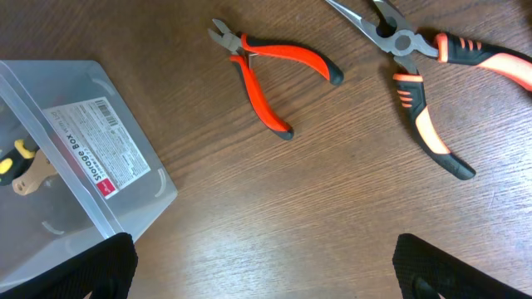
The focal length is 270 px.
If the gripper shifted slightly right, as seen from its camera, would its distance to the white label seen at (87, 124) become smaller or larger?
larger

Is the container seen at (110, 192) closer to the left or right edge of the photo?
left

